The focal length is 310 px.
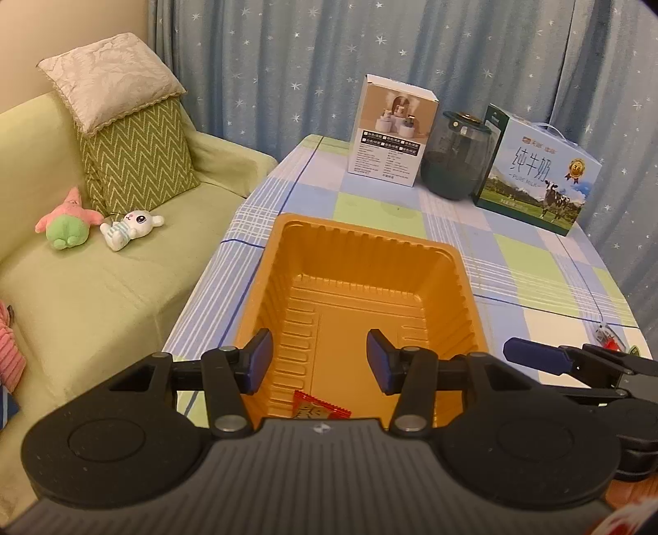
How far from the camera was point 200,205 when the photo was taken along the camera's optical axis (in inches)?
38.88

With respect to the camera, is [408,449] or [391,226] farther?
[391,226]

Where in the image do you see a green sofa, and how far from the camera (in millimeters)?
[82,296], 631 millimeters

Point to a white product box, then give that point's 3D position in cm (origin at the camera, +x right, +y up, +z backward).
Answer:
[389,132], at (12.4, 23.4, -51.8)

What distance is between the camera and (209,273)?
1.142 ft

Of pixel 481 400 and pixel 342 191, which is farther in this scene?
pixel 342 191

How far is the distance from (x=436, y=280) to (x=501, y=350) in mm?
124

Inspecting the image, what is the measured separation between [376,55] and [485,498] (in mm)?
952

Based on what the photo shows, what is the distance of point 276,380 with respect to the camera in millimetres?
264

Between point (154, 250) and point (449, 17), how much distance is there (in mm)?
1050

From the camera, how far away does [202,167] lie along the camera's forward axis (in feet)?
3.579

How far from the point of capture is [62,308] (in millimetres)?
589

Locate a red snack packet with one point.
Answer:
(319,408)

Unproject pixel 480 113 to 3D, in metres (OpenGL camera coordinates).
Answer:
(0.457, 0.422, -0.726)

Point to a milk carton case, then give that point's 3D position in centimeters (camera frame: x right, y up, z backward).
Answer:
(539,169), at (44.6, 18.5, -49.1)

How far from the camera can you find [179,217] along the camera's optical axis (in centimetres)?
92.4

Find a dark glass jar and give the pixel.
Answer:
(455, 157)

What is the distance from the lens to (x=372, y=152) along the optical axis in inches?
21.61

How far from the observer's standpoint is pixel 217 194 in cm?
104.8

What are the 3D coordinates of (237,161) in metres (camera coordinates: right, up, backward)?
(-0.300, 0.351, -1.028)

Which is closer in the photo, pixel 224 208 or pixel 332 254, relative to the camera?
pixel 332 254

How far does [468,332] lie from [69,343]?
80.6 cm

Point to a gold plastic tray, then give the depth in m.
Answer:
(358, 231), 0.336 m
